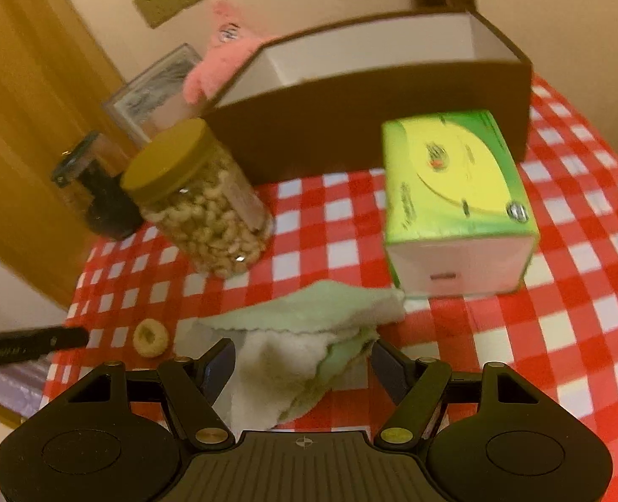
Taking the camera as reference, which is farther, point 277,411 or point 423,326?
point 423,326

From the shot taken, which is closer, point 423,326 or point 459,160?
point 459,160

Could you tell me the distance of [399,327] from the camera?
0.755ft

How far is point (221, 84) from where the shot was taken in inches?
19.24

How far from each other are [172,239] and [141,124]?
1.217ft

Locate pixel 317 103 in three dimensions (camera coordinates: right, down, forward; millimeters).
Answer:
(9, -141, 280)

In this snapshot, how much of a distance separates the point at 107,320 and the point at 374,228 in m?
0.35

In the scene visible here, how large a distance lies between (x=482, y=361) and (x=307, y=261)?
179 millimetres

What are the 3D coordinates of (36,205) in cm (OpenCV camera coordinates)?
(-44.6, -8.4, 37.2)

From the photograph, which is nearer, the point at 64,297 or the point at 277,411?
the point at 277,411

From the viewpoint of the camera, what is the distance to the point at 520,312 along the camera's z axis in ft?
0.65

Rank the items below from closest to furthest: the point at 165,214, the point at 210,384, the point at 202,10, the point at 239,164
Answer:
the point at 210,384, the point at 165,214, the point at 239,164, the point at 202,10

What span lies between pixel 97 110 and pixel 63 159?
10.07 inches

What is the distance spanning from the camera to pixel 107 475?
36 millimetres

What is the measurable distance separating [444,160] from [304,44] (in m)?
0.38

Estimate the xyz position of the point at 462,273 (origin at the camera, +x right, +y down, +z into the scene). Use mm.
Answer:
(104, 14, 197)

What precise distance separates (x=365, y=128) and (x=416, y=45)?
25.6 cm

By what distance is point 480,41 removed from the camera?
0.32 m

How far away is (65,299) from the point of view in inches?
16.19

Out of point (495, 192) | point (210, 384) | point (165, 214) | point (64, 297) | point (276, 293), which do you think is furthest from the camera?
point (64, 297)

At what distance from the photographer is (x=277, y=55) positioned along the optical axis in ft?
1.52

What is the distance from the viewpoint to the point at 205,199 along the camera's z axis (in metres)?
0.26

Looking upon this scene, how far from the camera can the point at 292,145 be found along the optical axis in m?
0.33
